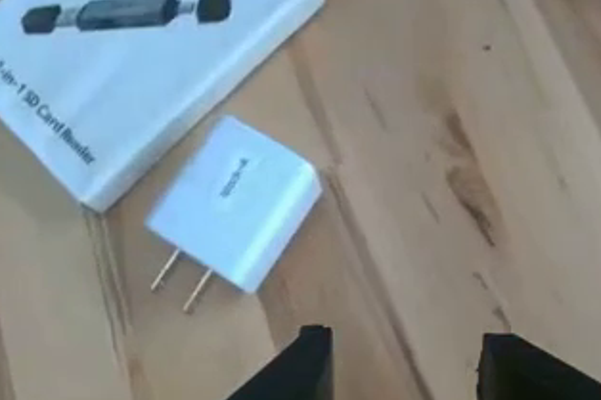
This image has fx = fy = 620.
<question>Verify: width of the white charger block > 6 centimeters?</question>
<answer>No</answer>
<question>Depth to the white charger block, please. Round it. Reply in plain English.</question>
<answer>Roughly 19 centimeters.</answer>
